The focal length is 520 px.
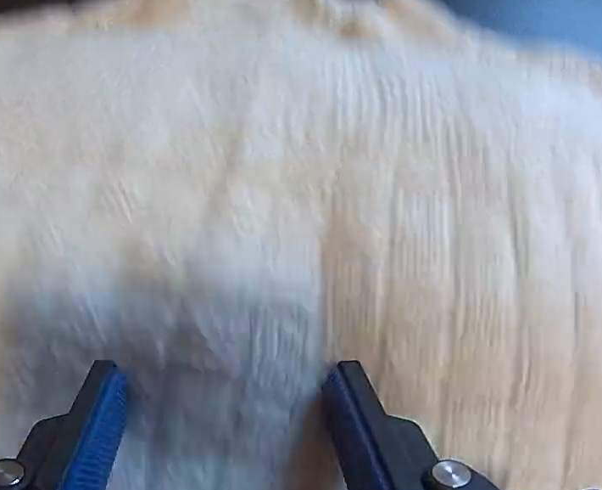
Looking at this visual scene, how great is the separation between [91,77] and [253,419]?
0.151 metres

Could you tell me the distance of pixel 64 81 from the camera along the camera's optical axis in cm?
19.4

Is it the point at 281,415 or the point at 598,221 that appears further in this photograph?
the point at 598,221

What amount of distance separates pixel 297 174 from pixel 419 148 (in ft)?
0.141

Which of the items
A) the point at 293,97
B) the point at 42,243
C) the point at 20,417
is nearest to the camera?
the point at 20,417

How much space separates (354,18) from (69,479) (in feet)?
0.685

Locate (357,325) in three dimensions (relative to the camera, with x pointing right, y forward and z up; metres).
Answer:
(0.015, 0.139, -0.021)

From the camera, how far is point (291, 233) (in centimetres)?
15.4

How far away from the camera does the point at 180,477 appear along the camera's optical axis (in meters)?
0.118

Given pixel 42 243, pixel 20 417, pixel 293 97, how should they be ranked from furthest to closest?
pixel 293 97 → pixel 42 243 → pixel 20 417

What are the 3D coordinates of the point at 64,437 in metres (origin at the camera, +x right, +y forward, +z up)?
(-0.042, 0.084, -0.036)

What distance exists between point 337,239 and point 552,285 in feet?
0.220

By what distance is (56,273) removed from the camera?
0.144 meters

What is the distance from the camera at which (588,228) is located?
15.6 centimetres

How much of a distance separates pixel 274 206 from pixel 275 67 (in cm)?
6.9

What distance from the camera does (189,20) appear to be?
21.8 centimetres

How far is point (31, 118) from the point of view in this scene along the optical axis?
18.2 centimetres

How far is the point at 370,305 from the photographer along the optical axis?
5.57 inches

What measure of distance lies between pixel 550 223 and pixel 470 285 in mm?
39

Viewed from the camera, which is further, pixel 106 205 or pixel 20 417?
pixel 106 205

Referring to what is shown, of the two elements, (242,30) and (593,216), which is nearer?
(593,216)

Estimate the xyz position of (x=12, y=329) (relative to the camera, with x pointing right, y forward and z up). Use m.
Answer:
(-0.083, 0.134, -0.025)

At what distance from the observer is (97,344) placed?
13.4 centimetres
